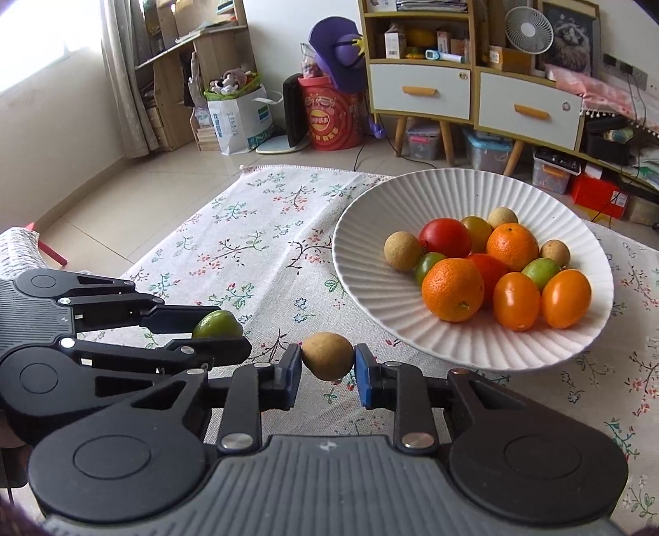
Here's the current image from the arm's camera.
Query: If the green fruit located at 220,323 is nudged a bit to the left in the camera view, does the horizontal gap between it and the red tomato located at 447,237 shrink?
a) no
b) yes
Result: a
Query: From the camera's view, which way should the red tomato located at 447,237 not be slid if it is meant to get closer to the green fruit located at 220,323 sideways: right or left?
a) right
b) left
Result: a
